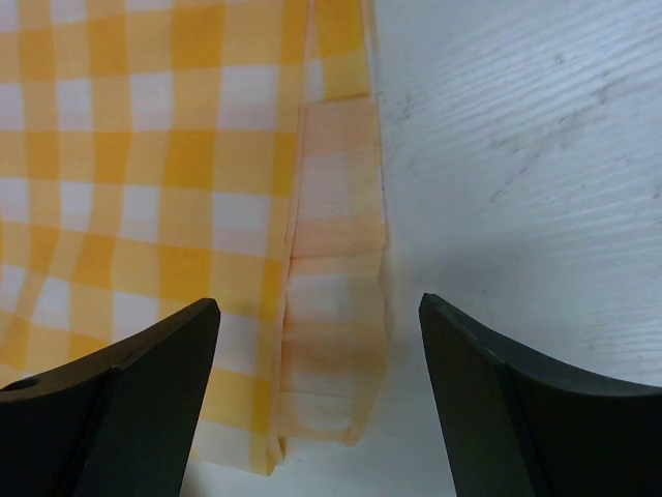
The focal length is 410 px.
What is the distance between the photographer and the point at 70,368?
85 millimetres

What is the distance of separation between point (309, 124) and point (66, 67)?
134 mm

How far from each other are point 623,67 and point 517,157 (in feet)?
0.127

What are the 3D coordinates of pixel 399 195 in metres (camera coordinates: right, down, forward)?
(0.026, -0.022, 0.158)

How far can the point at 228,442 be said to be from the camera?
20.3cm

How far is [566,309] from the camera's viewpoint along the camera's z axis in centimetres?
14.1

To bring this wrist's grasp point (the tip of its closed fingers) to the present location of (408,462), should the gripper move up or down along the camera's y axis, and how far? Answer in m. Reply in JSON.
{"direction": "down", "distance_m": 0.071}

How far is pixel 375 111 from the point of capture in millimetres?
157

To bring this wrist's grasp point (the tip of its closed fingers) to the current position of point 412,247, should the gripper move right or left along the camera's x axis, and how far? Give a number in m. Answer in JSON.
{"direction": "right", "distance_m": 0.036}

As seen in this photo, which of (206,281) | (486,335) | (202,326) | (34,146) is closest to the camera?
(486,335)

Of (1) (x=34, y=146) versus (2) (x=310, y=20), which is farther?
(1) (x=34, y=146)

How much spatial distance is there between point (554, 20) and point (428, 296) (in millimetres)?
98

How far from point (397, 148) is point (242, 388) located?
0.131m

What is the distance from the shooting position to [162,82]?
179 mm

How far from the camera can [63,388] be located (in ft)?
0.227

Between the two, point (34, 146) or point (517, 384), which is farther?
point (34, 146)

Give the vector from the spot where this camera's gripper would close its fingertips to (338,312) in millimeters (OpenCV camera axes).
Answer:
(8, 7, 26)

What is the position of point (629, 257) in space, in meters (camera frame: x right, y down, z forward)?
(0.096, 0.002, 0.131)

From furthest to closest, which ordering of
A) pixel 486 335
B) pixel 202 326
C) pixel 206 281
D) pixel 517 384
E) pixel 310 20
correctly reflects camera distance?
pixel 206 281, pixel 310 20, pixel 202 326, pixel 486 335, pixel 517 384

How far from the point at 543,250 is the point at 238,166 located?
4.95 inches

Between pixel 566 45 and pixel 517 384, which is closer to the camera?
pixel 517 384

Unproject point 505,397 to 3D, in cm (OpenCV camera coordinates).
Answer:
(3.2, 2.7, 7.5)

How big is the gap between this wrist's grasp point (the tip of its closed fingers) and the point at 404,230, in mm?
44

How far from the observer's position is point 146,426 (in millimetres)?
91

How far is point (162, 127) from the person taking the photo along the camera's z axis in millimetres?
187

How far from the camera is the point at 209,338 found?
138 millimetres

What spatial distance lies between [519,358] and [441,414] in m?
0.045
